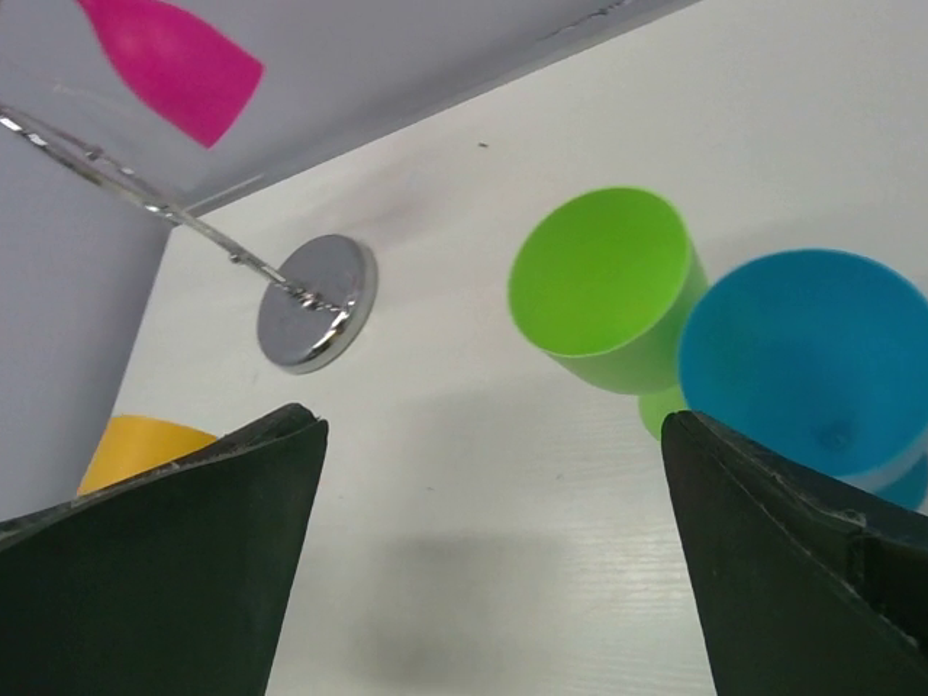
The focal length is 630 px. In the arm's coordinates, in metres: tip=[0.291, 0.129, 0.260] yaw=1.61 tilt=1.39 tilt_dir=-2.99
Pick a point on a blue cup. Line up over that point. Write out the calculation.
Blue cup: at (815, 347)
Spot straight below the gripper: (740, 564)
Error right in the picture: about 0.067 m
Error up in the picture: about 0.070 m
Picture right, in the arm's axes = (cos(yaw), sin(yaw)) = (cos(1.61), sin(1.61)) = (-0.039, 0.999)
Picture up, in the arm's axes = (-sin(yaw), cos(yaw)) = (-0.999, -0.039)
Move = error right * picture right + error up * picture up = 0.067 * (-0.039, 0.999) + 0.070 * (-0.999, -0.039) = (-0.073, 0.064) m
New position = tip + move = (0.291, 0.129) + (-0.073, 0.064) = (0.218, 0.193) m
Distance to move = sqrt((-0.073)^2 + 0.064^2) = 0.097 m
Lined up to begin with (within 0.02 m)? 0.097 >= 0.02, so no
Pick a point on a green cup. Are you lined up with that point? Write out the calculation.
Green cup: at (606, 274)
Spot straight below the gripper: (740, 564)
Error right in the picture: about -0.014 m
Error up in the picture: about 0.121 m
Picture right, in the arm's axes = (cos(yaw), sin(yaw)) = (cos(1.61), sin(1.61)) = (-0.039, 0.999)
Picture up, in the arm's axes = (-sin(yaw), cos(yaw)) = (-0.999, -0.039)
Move = error right * picture right + error up * picture up = -0.014 * (-0.039, 0.999) + 0.121 * (-0.999, -0.039) = (-0.120, -0.019) m
New position = tip + move = (0.291, 0.129) + (-0.120, -0.019) = (0.171, 0.110) m
Distance to move = sqrt((-0.120)^2 + (-0.019)^2) = 0.121 m
Lined up (within 0.02 m)? 0.121 >= 0.02, so no
